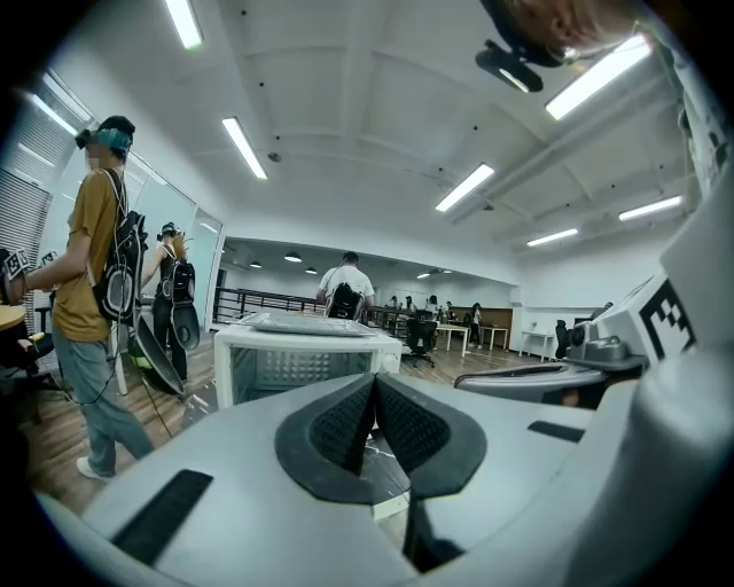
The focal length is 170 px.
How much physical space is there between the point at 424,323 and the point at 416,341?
1.272 feet

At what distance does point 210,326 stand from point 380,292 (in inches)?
167.86

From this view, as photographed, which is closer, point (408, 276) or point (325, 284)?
point (325, 284)

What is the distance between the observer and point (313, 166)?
9.718ft

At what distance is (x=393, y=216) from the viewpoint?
150.04 inches

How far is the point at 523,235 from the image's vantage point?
378.7cm

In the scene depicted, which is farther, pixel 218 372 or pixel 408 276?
pixel 408 276

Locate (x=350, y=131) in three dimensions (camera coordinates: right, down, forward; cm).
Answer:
(-33.8, -265.1, 226.0)

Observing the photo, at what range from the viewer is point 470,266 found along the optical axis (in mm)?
4320

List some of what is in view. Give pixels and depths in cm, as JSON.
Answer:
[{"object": "flat grey sheet", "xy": [303, 326], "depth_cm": 40.6}]

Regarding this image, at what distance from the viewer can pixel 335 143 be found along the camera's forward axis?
252.0 cm

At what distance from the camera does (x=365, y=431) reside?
0.094m

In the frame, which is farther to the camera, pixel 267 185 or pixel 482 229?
pixel 482 229

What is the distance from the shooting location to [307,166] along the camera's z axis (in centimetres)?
294.6

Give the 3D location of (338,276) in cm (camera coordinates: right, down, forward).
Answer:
(-32.6, -14.9, 175.5)

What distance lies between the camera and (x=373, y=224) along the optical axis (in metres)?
3.736

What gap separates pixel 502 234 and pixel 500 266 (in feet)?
3.192

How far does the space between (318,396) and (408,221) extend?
427.9cm
